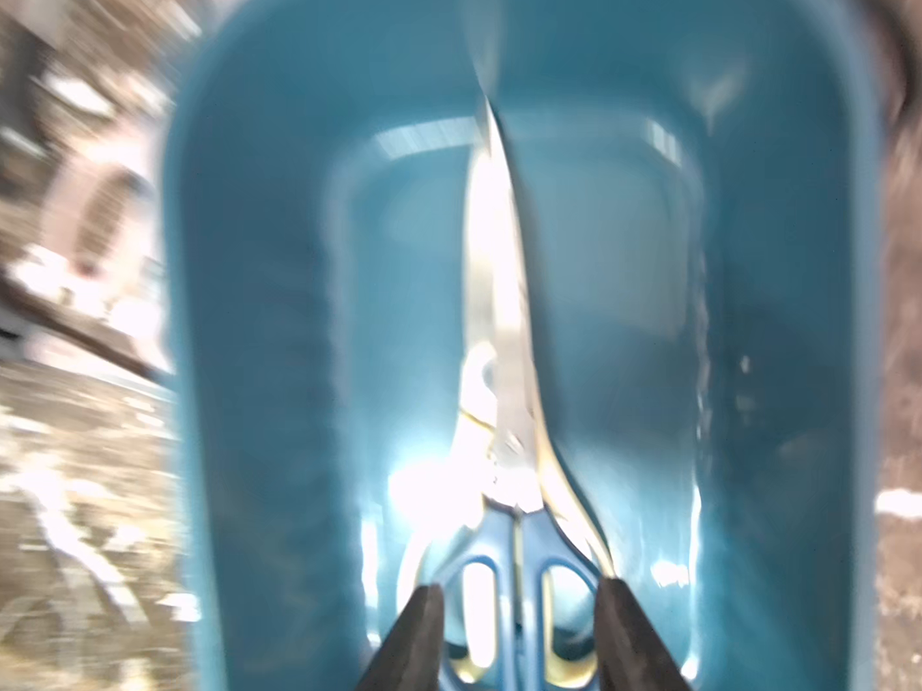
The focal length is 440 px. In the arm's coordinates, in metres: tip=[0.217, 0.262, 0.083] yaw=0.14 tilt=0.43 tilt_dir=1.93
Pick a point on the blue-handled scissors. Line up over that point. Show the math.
Blue-handled scissors: at (521, 544)
Where the gripper would land: (530, 493)
Offset right in the picture ≈ -0.003 m
Offset up in the picture ≈ -0.019 m
Picture right, in the arm's axes = (cos(yaw), sin(yaw)) = (cos(0.14), sin(0.14)) = (0.990, 0.140)
Picture up, in the arm's axes = (-sin(yaw), cos(yaw)) = (-0.140, 0.990)
Move = offset right × picture right + offset up × picture up = -0.003 × (0.990, 0.140) + (-0.019) × (-0.140, 0.990) = (0.000, -0.019) m
Goal = tip + move = (0.217, 0.262) + (0.000, -0.019) = (0.217, 0.243) m
Length of the move = √(0.000² + (-0.019)²) = 0.019 m
Lined up before the move (within 0.02 m)? 0.019 < 0.02, so yes
